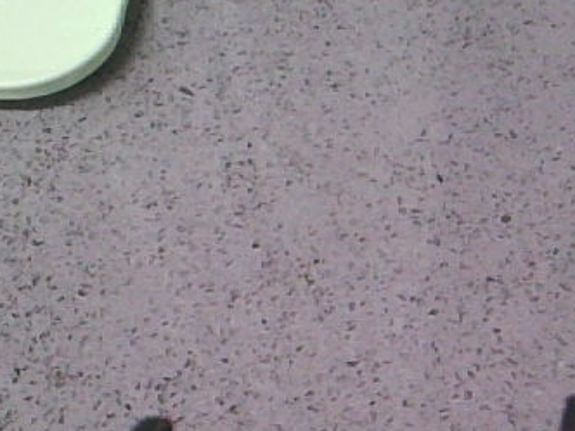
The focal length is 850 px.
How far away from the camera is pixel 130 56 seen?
0.328m

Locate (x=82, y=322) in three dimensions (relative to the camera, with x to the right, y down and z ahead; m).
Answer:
(-0.062, 0.033, 0.264)

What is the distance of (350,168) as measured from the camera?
29.1 centimetres

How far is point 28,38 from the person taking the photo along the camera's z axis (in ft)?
1.089

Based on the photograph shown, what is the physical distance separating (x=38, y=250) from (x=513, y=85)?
17.4cm

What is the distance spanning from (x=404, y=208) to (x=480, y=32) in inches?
3.50

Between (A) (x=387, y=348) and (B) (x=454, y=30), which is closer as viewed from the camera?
(A) (x=387, y=348)

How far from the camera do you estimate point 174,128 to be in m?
0.307

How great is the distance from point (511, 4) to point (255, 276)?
15.5 cm

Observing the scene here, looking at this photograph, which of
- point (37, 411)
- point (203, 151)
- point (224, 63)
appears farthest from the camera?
point (224, 63)

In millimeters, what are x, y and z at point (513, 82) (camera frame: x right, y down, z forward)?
(83, -49, 309)

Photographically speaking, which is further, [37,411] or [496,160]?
[496,160]

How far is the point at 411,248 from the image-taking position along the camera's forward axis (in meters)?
0.271

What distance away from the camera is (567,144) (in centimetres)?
29.1

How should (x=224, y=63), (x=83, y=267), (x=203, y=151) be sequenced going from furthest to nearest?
(x=224, y=63) > (x=203, y=151) > (x=83, y=267)

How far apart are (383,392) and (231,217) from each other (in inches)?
3.10

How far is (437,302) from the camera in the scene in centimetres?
25.9

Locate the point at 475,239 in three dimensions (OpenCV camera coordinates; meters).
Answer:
(0.061, 0.008, 0.272)

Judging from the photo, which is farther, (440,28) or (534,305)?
(440,28)

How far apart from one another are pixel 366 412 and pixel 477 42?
15.5 centimetres

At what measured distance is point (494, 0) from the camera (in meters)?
0.335

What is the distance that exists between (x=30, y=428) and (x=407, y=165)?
144mm

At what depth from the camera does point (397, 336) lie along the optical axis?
9.98 inches
